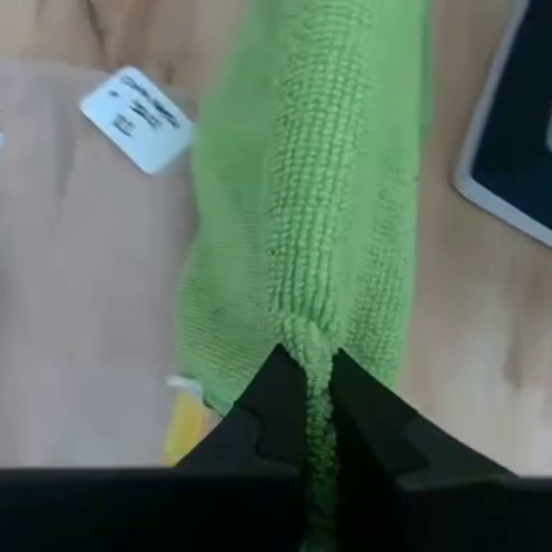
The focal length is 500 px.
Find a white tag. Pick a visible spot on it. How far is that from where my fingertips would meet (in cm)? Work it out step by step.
Where the fingertips would meet: at (312, 362), depth ≈ 10.9 cm
White tag: at (131, 109), depth ≈ 23.6 cm
Ahead = object depth - fingertip depth = 23.6 - 10.9 = 12.7 cm
Right of the fingertips ≈ -7.4 cm
Down from the fingertips ≈ -9.9 cm
Distance = sqrt(ahead^2 + right^2 + down^2) = sqrt(12.7^2 + (-7.4)^2 + (-9.9)^2) = 17.7 cm
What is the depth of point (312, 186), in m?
0.11
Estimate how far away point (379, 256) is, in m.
0.13
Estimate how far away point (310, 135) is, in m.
0.11
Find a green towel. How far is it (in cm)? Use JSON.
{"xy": [298, 278], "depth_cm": 10.2}
